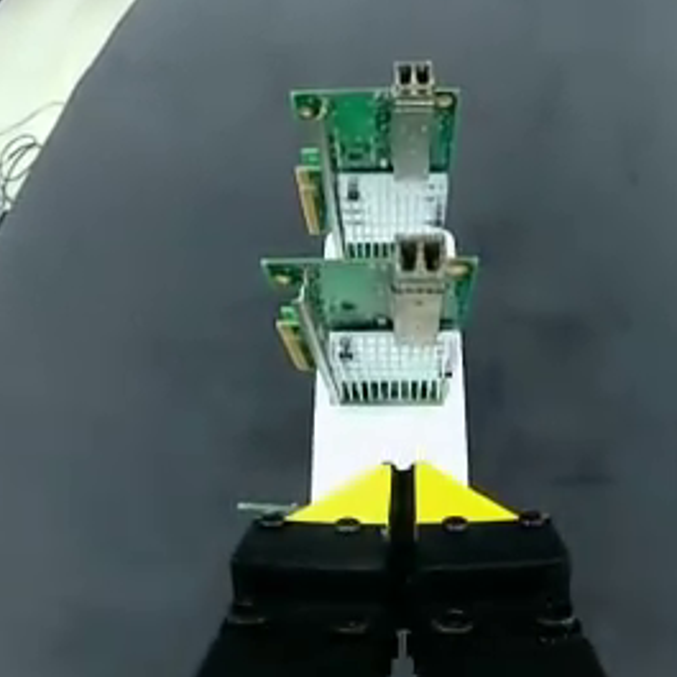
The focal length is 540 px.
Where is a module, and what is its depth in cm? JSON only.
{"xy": [376, 169], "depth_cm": 22.8}
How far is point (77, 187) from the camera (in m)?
0.364
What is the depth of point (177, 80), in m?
0.425
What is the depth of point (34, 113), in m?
1.515
